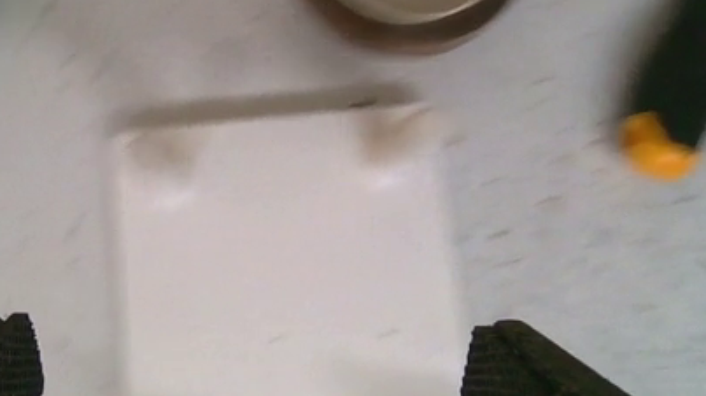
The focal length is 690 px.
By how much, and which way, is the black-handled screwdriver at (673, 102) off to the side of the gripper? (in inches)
Right 5.9 in

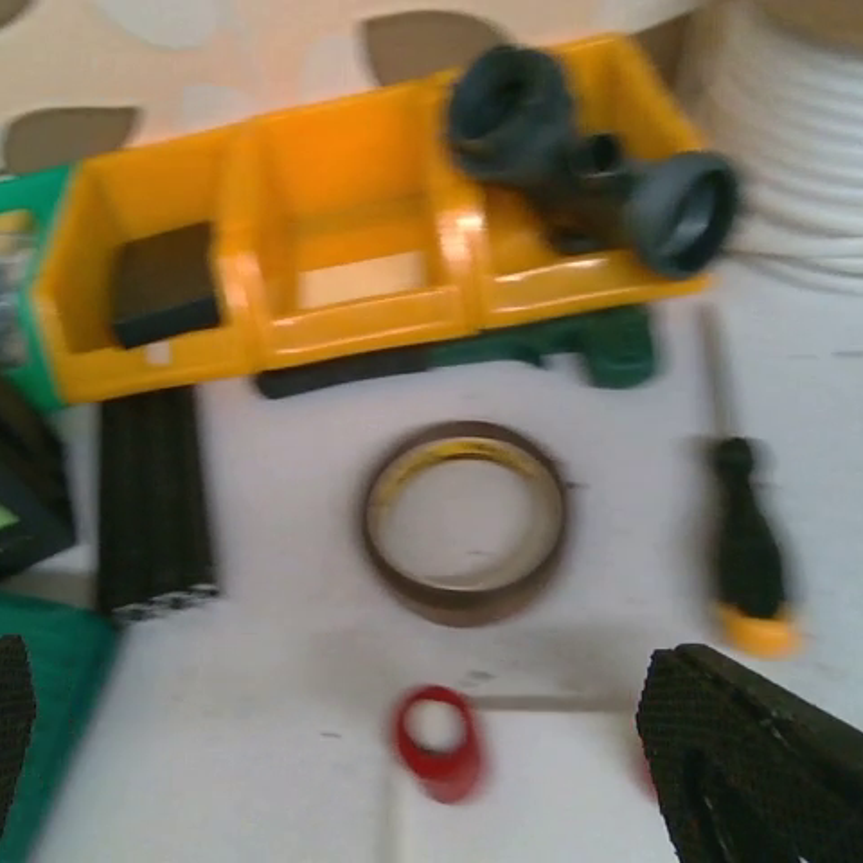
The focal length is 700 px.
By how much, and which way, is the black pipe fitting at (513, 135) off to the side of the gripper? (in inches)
Right 3.1 in

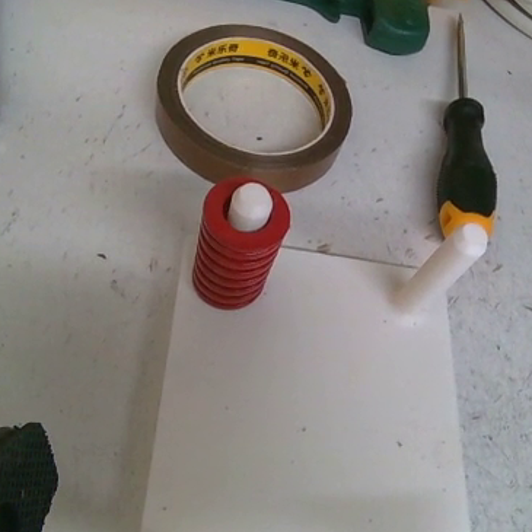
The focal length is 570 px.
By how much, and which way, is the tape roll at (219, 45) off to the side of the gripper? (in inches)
Left 2.0 in

